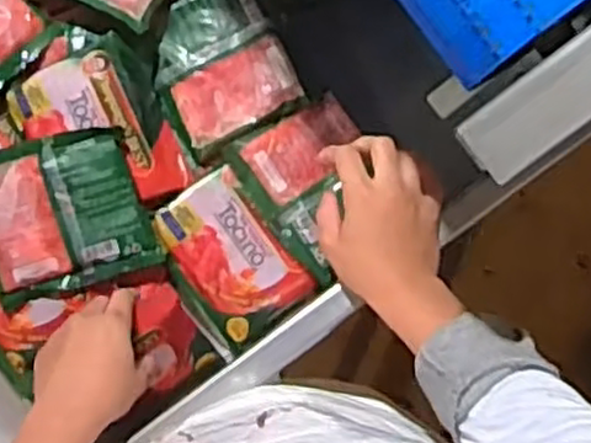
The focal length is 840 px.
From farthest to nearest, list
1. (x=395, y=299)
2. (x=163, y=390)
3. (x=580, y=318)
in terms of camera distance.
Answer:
(x=580, y=318) → (x=163, y=390) → (x=395, y=299)

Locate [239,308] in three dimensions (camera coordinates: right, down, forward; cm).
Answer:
(-5.1, 7.9, 75.9)

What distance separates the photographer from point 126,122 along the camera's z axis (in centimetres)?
75.6

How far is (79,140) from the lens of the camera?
0.735 m

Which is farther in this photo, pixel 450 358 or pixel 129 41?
pixel 129 41

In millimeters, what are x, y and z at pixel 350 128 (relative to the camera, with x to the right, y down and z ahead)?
(50, -85, 785)

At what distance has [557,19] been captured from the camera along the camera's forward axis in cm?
48.5

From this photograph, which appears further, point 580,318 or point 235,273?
point 580,318

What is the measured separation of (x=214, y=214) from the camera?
0.754 m

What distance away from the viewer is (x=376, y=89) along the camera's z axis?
833mm

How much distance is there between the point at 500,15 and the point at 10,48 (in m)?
0.452

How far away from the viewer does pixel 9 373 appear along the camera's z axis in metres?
0.754

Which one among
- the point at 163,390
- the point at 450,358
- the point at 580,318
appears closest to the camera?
the point at 450,358

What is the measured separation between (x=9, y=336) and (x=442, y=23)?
1.531ft

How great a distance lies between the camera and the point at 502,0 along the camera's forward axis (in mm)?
494

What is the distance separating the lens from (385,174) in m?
0.639

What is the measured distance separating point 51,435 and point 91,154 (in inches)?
10.45

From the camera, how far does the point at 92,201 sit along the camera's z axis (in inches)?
28.57

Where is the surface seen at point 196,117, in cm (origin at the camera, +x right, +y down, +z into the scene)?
(-9.1, -9.5, 77.3)

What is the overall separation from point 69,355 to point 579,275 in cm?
124.7

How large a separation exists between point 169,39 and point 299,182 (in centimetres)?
17.8

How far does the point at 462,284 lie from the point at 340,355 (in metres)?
0.272

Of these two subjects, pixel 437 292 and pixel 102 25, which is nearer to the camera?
pixel 437 292
